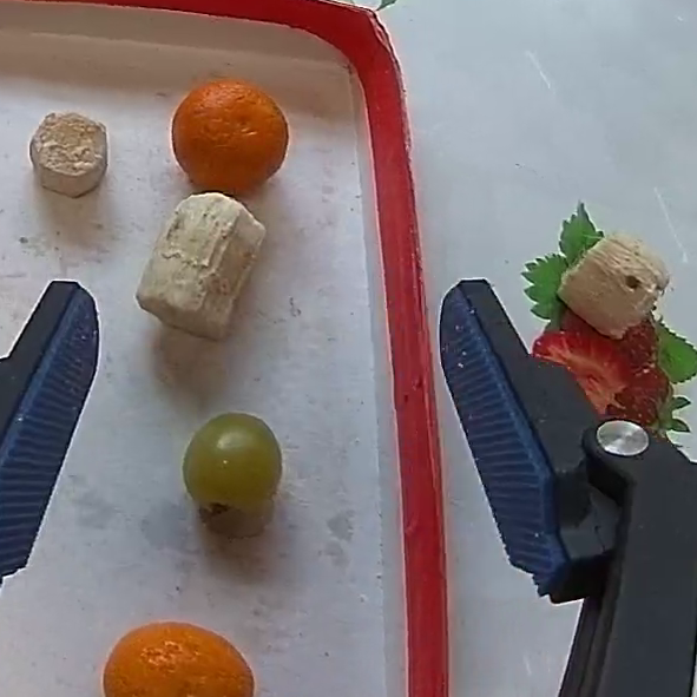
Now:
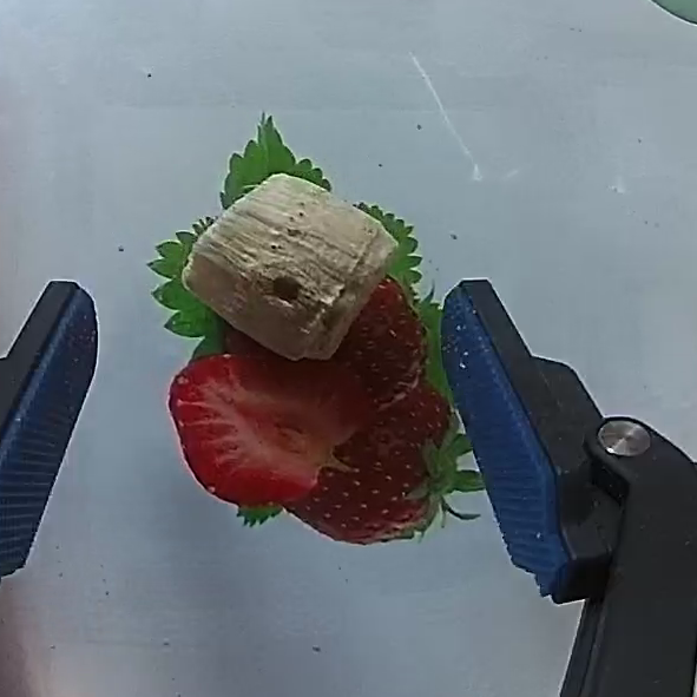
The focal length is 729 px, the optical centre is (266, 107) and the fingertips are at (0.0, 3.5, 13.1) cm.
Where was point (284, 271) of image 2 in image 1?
[632, 272]
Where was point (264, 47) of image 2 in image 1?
[581, 164]
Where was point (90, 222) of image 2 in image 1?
[495, 247]
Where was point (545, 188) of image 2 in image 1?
out of view
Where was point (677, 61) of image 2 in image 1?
out of view
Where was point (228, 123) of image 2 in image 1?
[560, 204]
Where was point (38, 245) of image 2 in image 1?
[460, 255]
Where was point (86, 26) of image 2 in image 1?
[478, 126]
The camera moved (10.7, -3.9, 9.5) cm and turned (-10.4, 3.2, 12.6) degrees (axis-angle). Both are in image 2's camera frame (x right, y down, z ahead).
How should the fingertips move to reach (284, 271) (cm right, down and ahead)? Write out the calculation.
In image 1: (632, 272)
Lens distortion: too large to triangulate
Depth by eye ≈ 12.2 cm
Right of the camera = (x - centre x) × depth / focal length = (284 - 266) × 12.2 / 729 = 0.3 cm
Down from the camera = (y - centre y) × depth / focal length = (271 - 107) × 12.2 / 729 = 2.7 cm
From the fingertips = (right, down, depth) - fingertips = (0.3, 2.7, 12.2) - (0.0, 3.5, 13.1) = (0.3, -0.8, -0.9) cm
Would closing now pinch that exact spot? yes
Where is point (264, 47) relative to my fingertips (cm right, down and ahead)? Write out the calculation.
In image 1: (581, 164)
Lens distortion: too large to triangulate
Depth by eye ≈ 18.2 cm
Right of the camera = (x - centre x) × depth / focal length = (264 - 266) × 18.2 / 729 = 0.0 cm
Down from the camera = (y - centre y) × depth / focal length = (47 - 107) × 18.2 / 729 = -1.5 cm
From the fingertips = (right, down, depth) - fingertips = (0.0, -1.5, 18.2) - (0.0, 3.5, 13.1) = (0.0, -5.0, 5.1) cm
Would closing now pinch that exact spot? no
